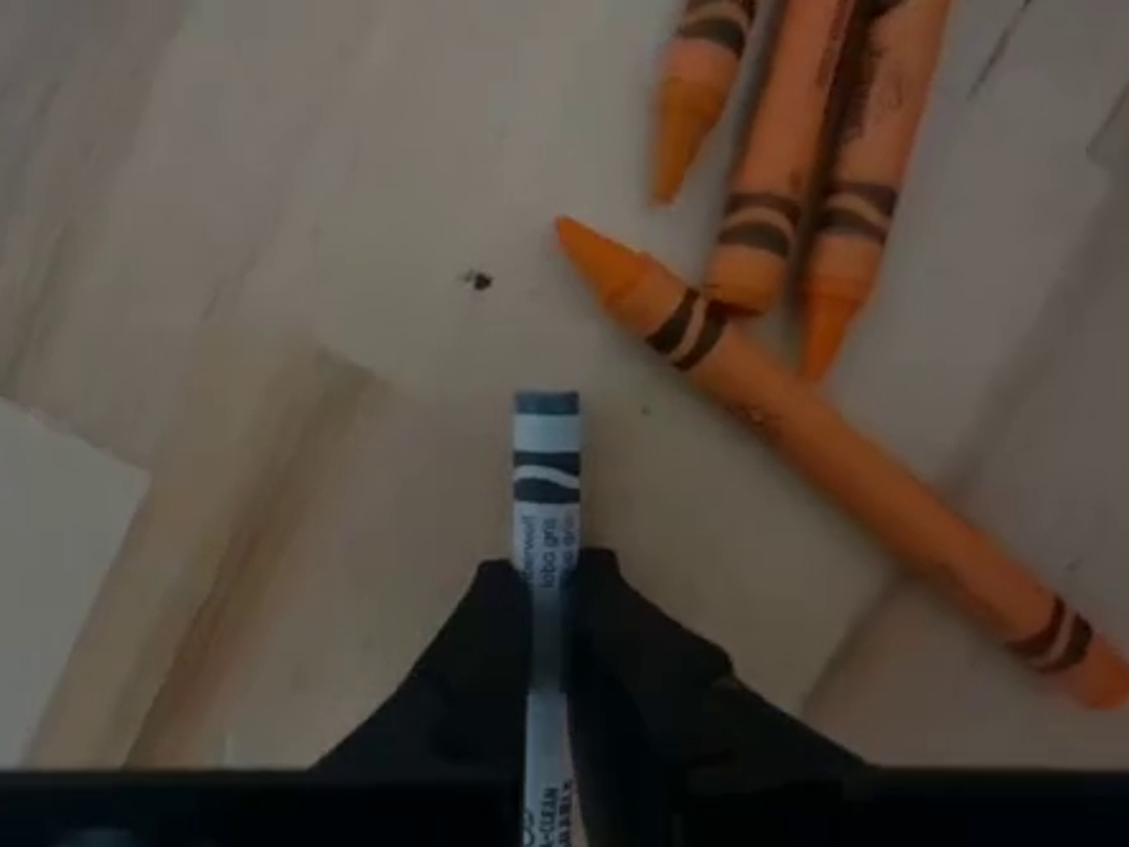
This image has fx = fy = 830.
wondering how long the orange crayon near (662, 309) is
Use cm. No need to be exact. 9
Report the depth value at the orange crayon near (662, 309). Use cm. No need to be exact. 9
